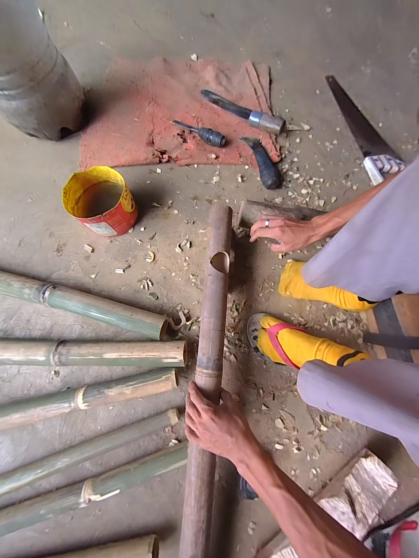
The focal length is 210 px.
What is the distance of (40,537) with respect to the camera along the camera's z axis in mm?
388

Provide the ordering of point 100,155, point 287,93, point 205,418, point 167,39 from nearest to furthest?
point 205,418, point 100,155, point 287,93, point 167,39

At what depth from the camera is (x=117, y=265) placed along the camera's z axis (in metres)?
0.545

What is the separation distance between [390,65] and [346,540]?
47.27 inches

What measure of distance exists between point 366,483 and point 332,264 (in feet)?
1.392

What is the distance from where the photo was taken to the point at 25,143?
66.1 cm

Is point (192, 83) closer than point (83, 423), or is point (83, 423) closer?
point (83, 423)

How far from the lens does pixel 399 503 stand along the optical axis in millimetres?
416

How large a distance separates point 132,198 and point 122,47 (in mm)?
774

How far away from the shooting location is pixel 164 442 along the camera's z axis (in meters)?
0.442

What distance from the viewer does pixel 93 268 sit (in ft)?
1.778

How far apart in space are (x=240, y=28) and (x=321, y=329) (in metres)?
1.135

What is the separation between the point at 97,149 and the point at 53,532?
2.963 ft

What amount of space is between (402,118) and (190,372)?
97.8cm

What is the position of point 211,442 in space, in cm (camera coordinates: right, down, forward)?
(0.3, 26.6, 33.6)

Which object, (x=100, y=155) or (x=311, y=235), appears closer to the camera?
(x=311, y=235)

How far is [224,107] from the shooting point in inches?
26.15

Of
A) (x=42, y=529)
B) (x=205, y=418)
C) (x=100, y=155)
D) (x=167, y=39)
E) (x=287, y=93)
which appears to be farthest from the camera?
(x=167, y=39)

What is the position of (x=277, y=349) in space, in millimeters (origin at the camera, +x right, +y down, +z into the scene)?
(151, 157, 460)

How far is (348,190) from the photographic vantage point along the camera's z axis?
0.589 metres

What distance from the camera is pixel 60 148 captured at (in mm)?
644

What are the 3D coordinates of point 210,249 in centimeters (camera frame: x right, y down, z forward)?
(0.2, -6.5, 44.9)

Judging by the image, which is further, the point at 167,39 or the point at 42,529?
the point at 167,39
